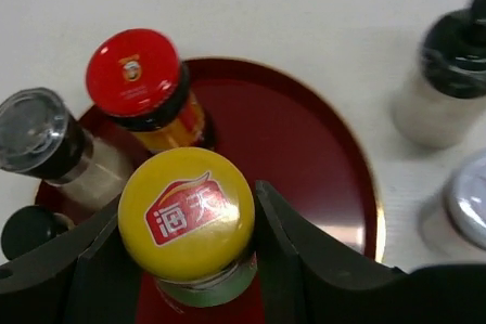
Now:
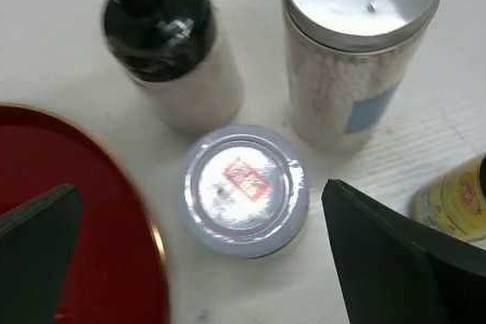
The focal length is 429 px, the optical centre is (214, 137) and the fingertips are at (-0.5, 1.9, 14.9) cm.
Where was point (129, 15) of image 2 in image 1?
[462, 40]
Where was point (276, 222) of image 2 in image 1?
out of view
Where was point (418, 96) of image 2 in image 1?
out of view
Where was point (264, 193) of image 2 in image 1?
out of view
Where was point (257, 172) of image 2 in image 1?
out of view
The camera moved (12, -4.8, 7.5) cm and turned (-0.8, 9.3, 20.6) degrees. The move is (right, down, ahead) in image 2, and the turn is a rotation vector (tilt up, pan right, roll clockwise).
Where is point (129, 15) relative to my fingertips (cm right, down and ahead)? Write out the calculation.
In image 1: (462, 40)
Lens distortion: small
Corrected for the turn = (462, 40) rotated by (0.8, -9.3, -20.6) degrees = (332, -24)
Parallax in x = 332 - 129 = 203 px
Pixels from centre = 332 - 214 = 118 px
Depth = (focal length * move right - pixels from centre * move ahead) / parallax = (429 * 12 - 118 * 7.5) / 203 = (5148 - 885) / 203 = 4263 / 203 = 21.0 cm
Right of the camera = (x - centre x) * depth / focal length = (129 - 214) * 21.0 / 429 = -4.2 cm
Down from the camera = (y - centre y) * depth / focal length = (15 - 137) * 21.0 / 429 = -6.0 cm
Offset = (right, down, depth) - fingertips = (-4.2, -6.0, 21.0) - (-0.5, 1.9, 14.9) = (-3.7, -7.9, 6.1) cm
If I closed now, would that point be between the fingertips? no
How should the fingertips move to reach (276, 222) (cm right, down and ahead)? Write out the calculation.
In image 1: out of view, so can't triangulate
Estimated depth ~ 18.6 cm
Right of the camera = (x - centre x) * depth / focal length = (276 - 214) * 18.6 / 429 = 2.7 cm
Down from the camera = (y - centre y) * depth / focal length = (222 - 137) * 18.6 / 429 = 3.7 cm
Offset = (right, down, depth) - fingertips = (2.7, 3.7, 18.6) - (-0.5, 1.9, 14.9) = (3.2, 1.8, 3.7) cm
If I closed now, would that point be between the fingertips? no
